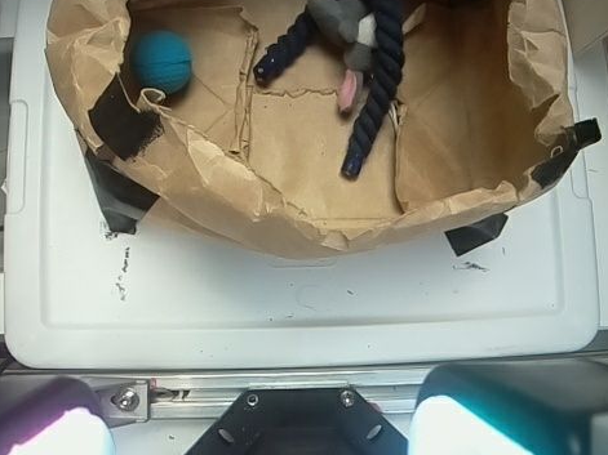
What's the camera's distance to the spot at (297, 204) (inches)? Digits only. 11.7
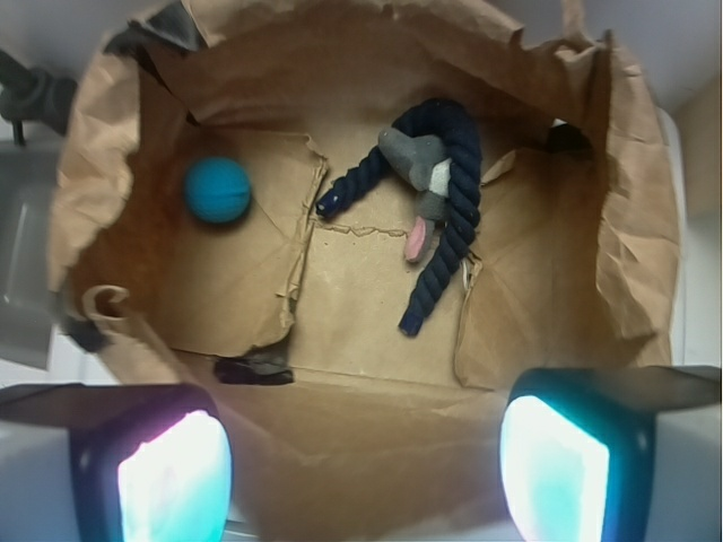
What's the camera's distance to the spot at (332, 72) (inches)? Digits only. 8.9
